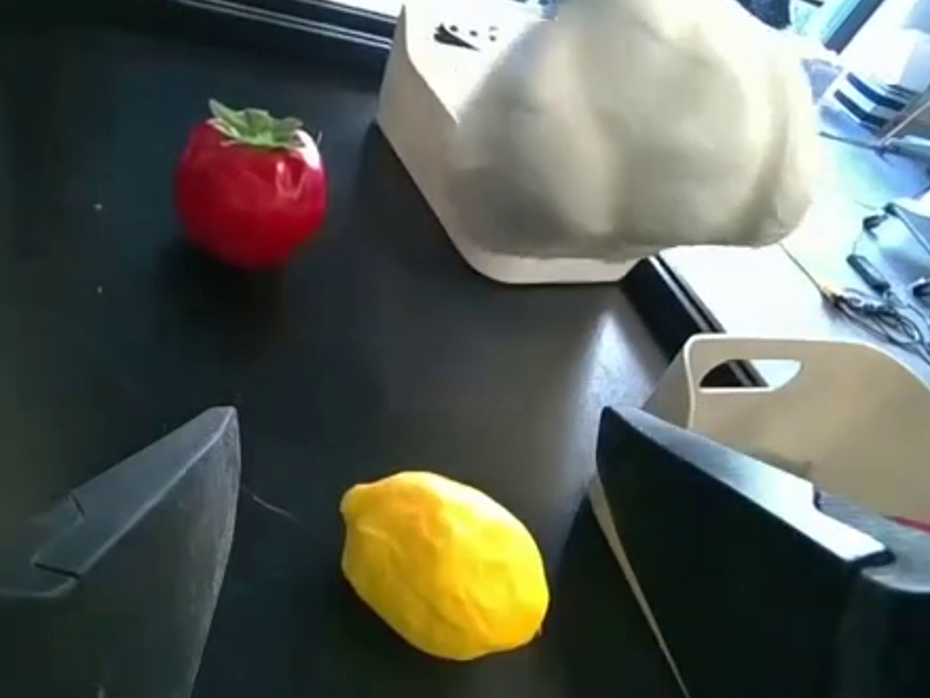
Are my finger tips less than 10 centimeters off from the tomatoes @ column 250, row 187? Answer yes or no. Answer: No.
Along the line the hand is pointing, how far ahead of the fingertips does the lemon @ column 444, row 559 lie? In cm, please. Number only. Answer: 6.5
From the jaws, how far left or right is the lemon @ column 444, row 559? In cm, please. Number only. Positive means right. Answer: 1.1
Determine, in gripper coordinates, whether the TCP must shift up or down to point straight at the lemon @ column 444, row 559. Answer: down
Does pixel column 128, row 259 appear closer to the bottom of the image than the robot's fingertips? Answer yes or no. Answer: No.
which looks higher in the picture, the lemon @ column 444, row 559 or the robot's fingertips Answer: The robot's fingertips.
